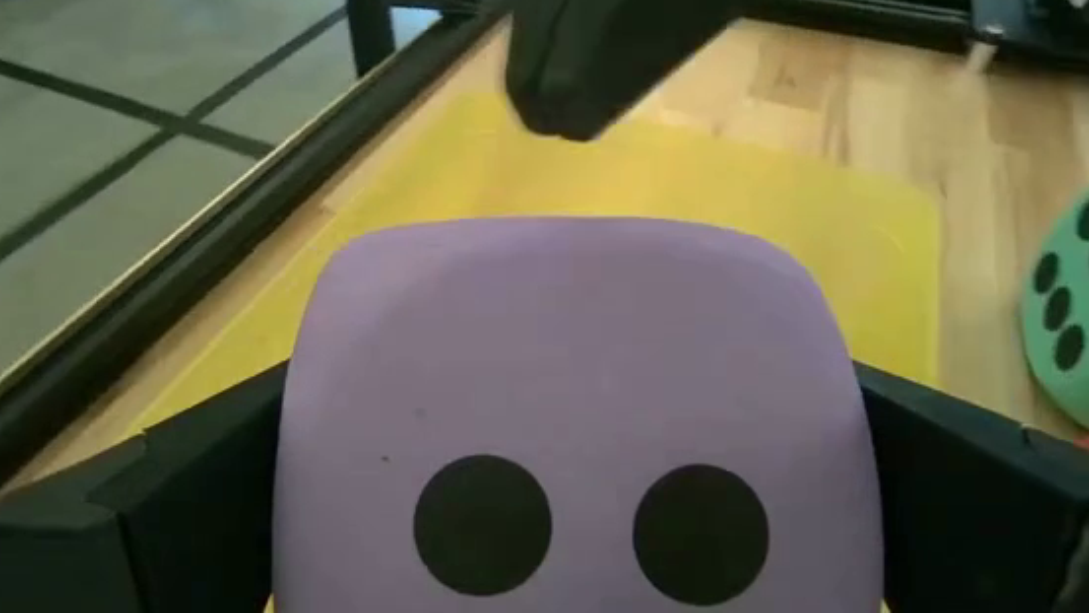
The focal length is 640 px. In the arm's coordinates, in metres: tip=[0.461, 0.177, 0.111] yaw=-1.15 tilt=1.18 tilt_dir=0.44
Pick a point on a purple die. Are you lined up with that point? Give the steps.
Purple die: at (566, 377)
Spot straight below the gripper: (569, 375)
Error right in the picture ≈ -0.001 m
Error up in the picture ≈ -0.020 m
Picture right, in the arm's axes = (cos(yaw), sin(yaw)) = (cos(-1.15), sin(-1.15)) = (0.408, -0.913)
Picture up, in the arm's axes = (-sin(yaw), cos(yaw)) = (0.913, 0.408)
Move = error right · picture right + error up · picture up = -0.001 · (0.408, -0.913) + (-0.020) · (0.913, 0.408) = (-0.019, -0.007) m
New position = tip + move = (0.461, 0.177) + (-0.019, -0.007) = (0.442, 0.170) m
Distance to move = √((-0.019)² + (-0.007)²) = 0.02025 m
Lined up (within 0.02 m)? 0.02025 ≥ 0.02, so no
